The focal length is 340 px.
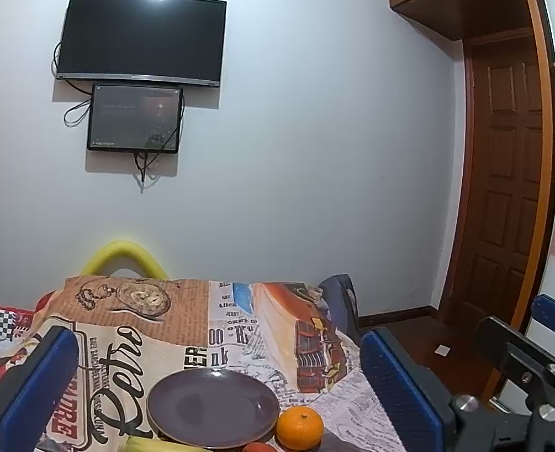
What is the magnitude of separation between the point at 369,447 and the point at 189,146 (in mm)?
1361

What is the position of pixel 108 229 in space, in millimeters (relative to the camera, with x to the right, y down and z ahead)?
(-746, 15, 1378)

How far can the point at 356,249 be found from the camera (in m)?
1.942

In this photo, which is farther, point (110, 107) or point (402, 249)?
point (402, 249)

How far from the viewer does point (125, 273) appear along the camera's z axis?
1.422 metres

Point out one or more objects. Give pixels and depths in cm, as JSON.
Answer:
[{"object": "empty purple plate", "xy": [213, 407], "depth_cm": 45.1}, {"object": "TV", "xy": [138, 38], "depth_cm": 121.1}, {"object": "cloth", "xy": [130, 351], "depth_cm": 53.5}]

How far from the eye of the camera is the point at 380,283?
2083 mm

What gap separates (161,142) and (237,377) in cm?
109.0

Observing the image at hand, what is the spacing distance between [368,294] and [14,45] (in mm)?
2368

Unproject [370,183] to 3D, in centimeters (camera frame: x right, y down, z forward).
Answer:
(53.7, -23.8, 189.7)

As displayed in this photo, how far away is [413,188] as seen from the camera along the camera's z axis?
2047 millimetres

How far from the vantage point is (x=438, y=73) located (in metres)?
2.007

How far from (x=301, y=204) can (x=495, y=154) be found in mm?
1375

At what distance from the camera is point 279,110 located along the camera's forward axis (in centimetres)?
159.9

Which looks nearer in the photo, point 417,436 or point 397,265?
point 417,436

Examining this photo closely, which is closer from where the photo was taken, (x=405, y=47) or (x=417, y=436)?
(x=417, y=436)

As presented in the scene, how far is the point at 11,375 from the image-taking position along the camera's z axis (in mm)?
66

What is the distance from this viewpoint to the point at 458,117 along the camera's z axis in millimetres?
2106
